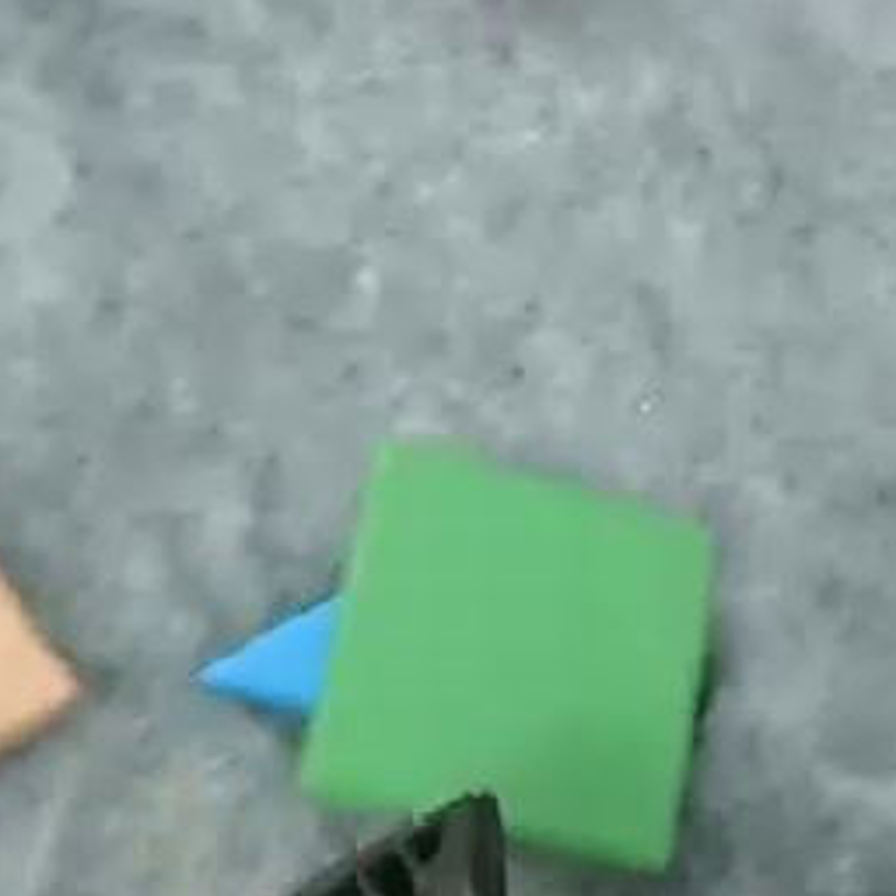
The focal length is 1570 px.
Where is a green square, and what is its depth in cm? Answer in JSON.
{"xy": [523, 617], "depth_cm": 14.8}
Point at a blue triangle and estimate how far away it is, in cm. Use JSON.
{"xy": [274, 673], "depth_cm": 15.2}
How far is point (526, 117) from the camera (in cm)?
17.8
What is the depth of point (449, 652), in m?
0.15
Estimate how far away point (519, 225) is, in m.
0.17
